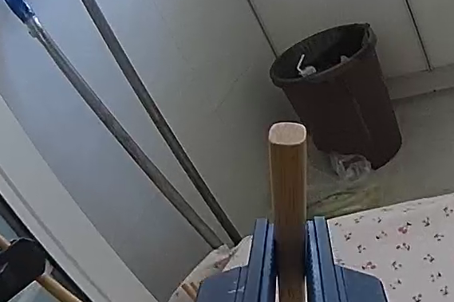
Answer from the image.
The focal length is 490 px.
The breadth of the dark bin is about 21.7 centimetres.
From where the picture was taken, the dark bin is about 107.2 centimetres away.
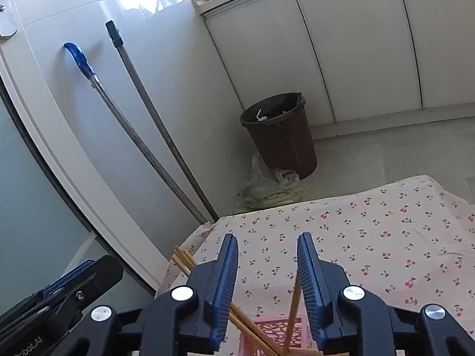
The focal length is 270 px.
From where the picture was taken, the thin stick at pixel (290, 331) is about 24.1 centimetres away.
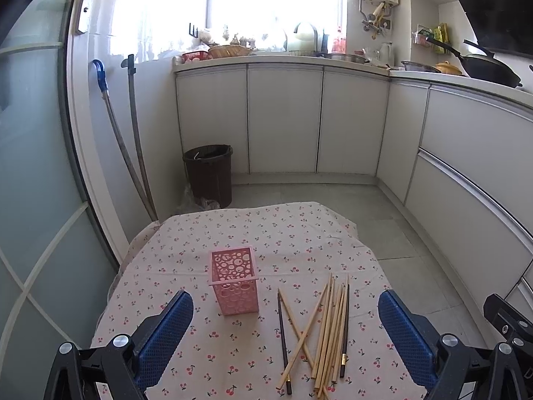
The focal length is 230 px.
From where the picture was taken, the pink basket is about 40.9 centimetres away.
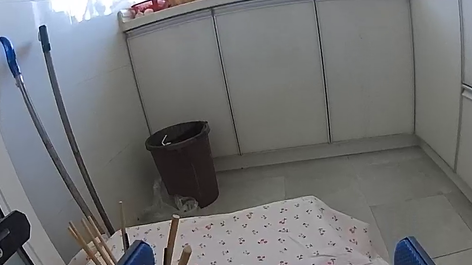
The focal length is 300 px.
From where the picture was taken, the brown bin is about 103.3 centimetres away.
